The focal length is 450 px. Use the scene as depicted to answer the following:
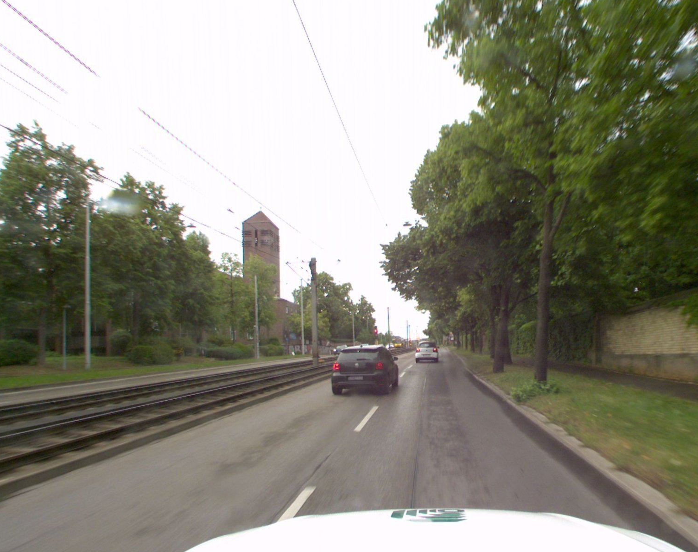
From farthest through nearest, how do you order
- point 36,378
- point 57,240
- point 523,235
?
1. point 57,240
2. point 36,378
3. point 523,235

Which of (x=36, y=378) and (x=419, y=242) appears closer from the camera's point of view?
(x=419, y=242)

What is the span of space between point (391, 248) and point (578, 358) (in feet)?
35.8

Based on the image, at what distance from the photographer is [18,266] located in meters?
30.5

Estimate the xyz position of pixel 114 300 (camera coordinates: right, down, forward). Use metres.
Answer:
(-17.72, 2.10, 38.49)

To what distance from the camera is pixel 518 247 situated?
16.7m

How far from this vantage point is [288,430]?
7.78 m

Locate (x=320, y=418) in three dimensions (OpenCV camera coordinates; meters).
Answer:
(-0.52, 2.82, 8.98)

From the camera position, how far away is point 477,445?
6.09m

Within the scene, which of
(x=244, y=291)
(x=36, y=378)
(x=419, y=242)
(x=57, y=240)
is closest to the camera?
(x=419, y=242)

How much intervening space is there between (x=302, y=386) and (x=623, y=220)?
36.2 ft

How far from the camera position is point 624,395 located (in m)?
8.12

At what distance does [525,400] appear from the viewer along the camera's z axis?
9472mm

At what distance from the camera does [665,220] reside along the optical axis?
7138 mm

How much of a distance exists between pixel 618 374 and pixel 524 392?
302 inches

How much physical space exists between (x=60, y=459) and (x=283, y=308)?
73735 millimetres

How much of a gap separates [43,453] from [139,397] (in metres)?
8.14

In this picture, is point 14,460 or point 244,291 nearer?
point 14,460

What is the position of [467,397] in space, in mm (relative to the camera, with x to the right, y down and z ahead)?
(3220, 3195, 11435)

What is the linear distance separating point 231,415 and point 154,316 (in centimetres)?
3213

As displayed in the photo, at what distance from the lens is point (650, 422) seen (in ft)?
18.4

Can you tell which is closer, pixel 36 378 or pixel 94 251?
pixel 36 378

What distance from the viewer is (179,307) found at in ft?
156
